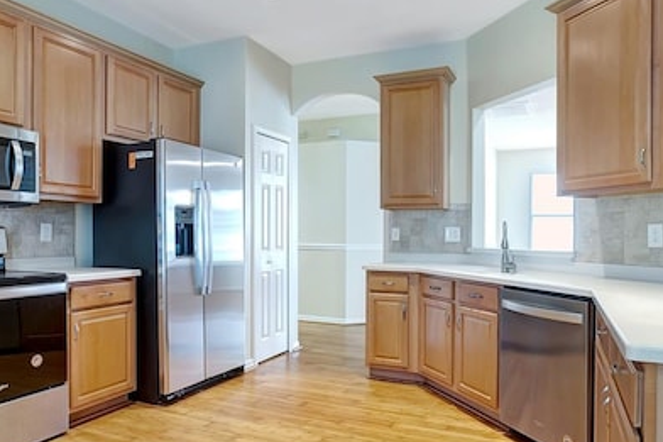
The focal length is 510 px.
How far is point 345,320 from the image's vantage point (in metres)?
6.55

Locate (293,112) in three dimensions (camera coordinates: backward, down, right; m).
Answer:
(-5.16, -1.06, -0.38)

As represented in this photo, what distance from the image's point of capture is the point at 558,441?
248cm

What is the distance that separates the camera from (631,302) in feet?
6.34

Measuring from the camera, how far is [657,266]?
2719 millimetres

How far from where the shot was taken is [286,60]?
4.99 m

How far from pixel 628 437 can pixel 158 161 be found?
3.00m

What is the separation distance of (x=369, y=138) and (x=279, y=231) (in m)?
2.85

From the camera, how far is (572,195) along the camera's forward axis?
2953mm

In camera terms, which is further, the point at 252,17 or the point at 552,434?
the point at 252,17

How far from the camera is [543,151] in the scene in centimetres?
841

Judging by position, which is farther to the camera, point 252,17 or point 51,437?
point 252,17

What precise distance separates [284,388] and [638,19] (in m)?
3.11

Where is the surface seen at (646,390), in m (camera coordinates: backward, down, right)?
(-1.18, 0.39, 0.73)

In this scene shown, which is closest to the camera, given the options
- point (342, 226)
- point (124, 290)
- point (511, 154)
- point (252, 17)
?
point (124, 290)

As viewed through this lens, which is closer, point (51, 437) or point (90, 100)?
point (51, 437)

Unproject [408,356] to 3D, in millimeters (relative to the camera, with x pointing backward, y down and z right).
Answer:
(-3901, 1044, 589)

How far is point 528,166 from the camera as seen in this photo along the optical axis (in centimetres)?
850

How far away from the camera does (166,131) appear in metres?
4.15

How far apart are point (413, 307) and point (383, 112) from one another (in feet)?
5.41

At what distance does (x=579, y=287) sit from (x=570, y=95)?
1.10 m

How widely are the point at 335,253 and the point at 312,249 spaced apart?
334 mm

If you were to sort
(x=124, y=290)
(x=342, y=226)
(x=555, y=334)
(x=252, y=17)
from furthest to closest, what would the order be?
(x=342, y=226)
(x=252, y=17)
(x=124, y=290)
(x=555, y=334)
